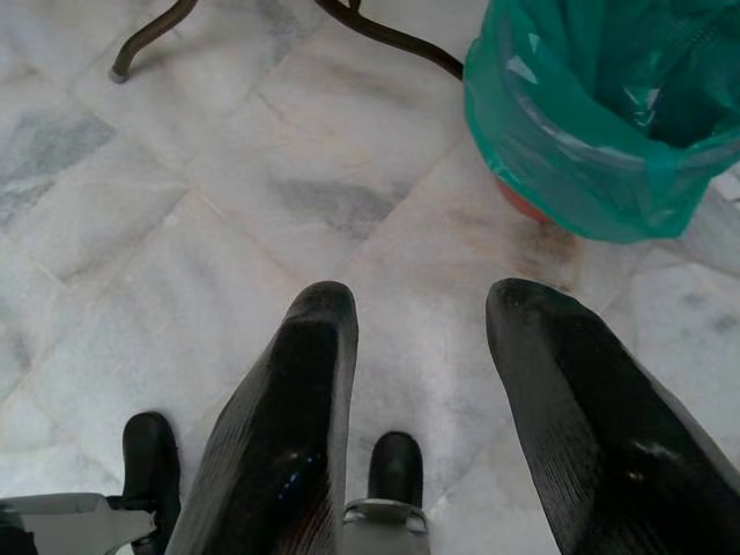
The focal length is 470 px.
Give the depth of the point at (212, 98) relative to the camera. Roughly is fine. 0.78 meters
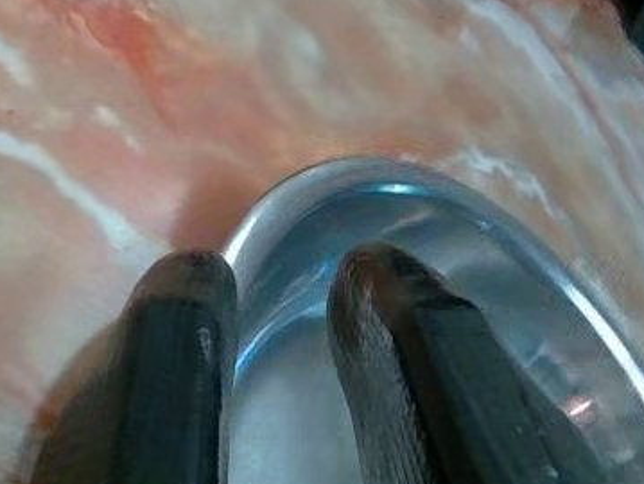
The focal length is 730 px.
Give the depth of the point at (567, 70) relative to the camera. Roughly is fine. 0.49 meters
